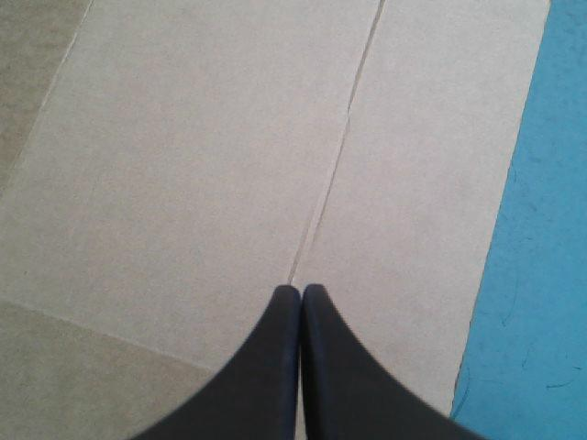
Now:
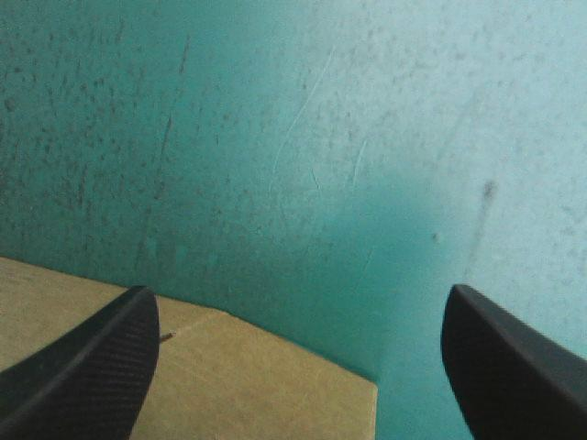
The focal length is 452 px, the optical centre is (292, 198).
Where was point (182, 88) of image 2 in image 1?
out of view
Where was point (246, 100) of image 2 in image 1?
out of view
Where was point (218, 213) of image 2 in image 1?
out of view
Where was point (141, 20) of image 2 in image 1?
out of view
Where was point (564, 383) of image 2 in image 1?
on the gripper
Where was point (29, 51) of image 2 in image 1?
out of view
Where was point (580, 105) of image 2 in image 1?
out of view
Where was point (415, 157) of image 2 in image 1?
out of view
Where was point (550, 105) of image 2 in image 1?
out of view
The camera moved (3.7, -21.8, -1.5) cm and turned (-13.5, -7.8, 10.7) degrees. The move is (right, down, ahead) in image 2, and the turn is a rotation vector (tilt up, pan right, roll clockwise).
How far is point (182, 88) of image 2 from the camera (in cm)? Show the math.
In image 1: out of view, so can't triangulate
Estimated depth: about 28.5 cm
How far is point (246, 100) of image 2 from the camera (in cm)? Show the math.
In image 1: out of view, so can't triangulate
Estimated depth: about 27.7 cm
